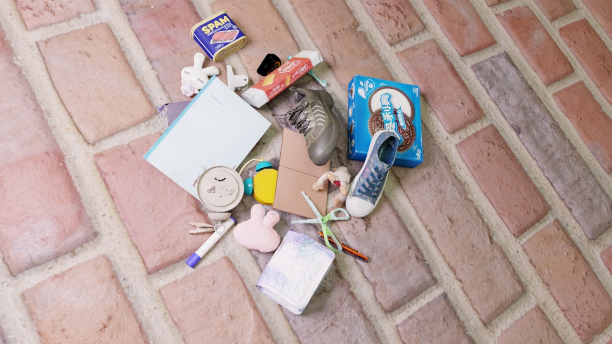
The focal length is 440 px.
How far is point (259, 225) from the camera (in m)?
0.978
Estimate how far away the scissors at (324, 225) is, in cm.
105.8
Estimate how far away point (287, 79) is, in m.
1.119
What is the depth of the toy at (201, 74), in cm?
110.6
